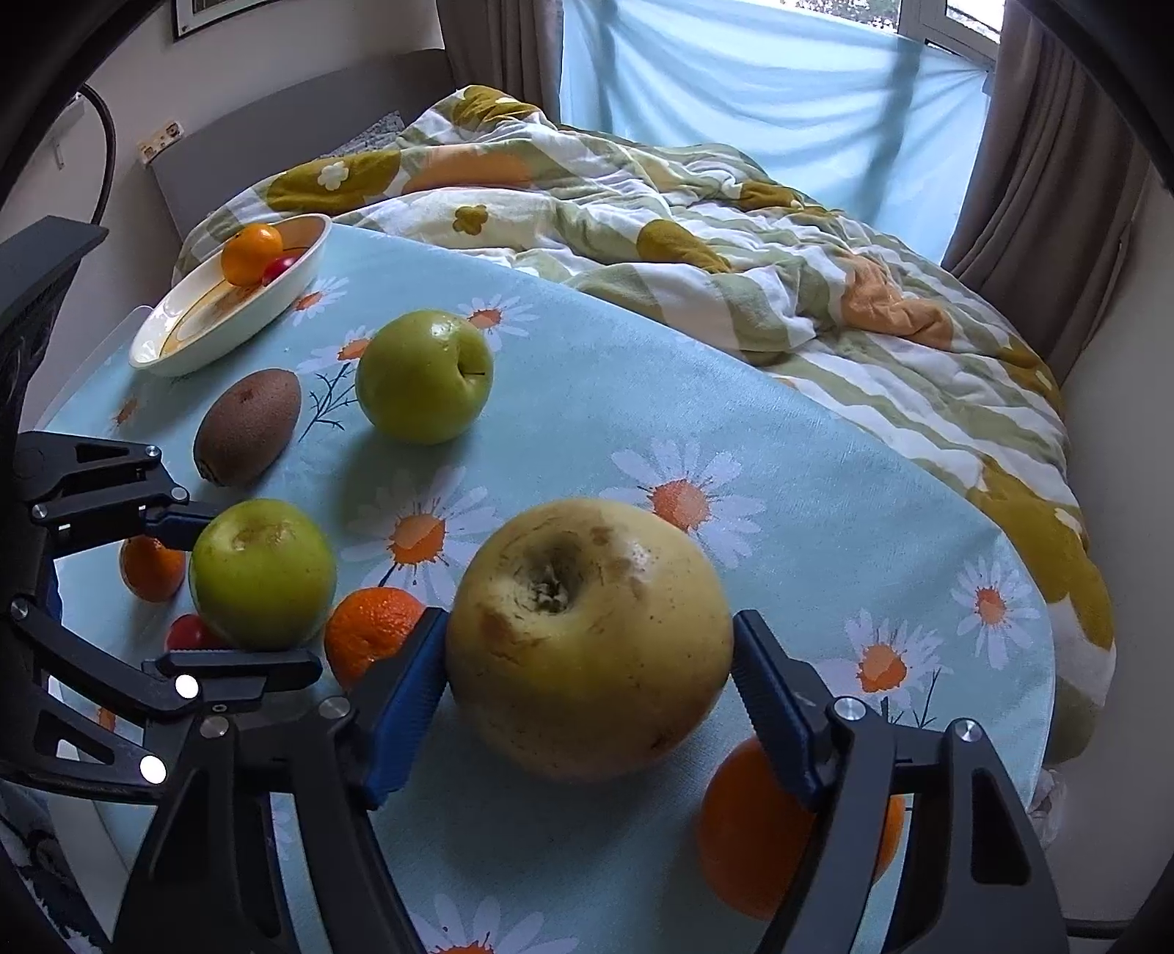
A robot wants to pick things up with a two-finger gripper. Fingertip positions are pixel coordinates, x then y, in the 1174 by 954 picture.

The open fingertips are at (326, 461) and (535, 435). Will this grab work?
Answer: No

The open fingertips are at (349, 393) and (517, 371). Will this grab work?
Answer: Yes

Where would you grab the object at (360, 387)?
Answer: [[350, 379], [533, 391]]

